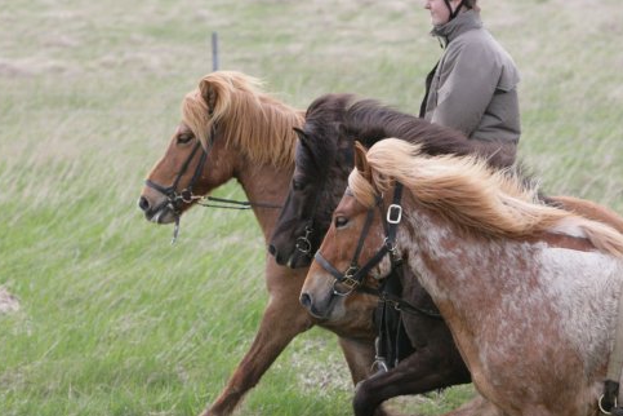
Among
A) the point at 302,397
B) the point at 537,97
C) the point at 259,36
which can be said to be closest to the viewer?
the point at 302,397

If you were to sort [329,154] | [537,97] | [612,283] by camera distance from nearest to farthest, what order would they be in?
1. [612,283]
2. [329,154]
3. [537,97]

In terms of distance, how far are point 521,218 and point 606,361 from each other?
0.77m

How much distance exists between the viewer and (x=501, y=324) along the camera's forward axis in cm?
933

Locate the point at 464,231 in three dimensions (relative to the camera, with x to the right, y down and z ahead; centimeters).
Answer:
(67, 10, 948)

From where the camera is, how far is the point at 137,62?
37713 mm

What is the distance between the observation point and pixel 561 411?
9.22 meters

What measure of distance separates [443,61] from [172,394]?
320 centimetres

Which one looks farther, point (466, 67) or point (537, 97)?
point (537, 97)

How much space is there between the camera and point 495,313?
9371 mm

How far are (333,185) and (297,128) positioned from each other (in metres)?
0.41

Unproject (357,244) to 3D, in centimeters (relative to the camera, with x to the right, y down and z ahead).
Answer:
(20, 16, 953)

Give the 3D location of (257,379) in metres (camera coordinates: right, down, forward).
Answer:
(-0.32, 1.01, 12.82)

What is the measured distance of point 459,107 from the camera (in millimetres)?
11941

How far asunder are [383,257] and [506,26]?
107ft

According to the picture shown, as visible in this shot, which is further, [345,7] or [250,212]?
[345,7]

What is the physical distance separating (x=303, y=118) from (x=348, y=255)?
12.5 ft

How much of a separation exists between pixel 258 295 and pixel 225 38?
25.3m

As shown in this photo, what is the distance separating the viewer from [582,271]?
369 inches

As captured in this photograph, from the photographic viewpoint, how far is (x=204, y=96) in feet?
44.0

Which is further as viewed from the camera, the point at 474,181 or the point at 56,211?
the point at 56,211

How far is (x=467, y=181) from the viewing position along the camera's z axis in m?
9.38

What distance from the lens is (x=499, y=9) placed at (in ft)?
148
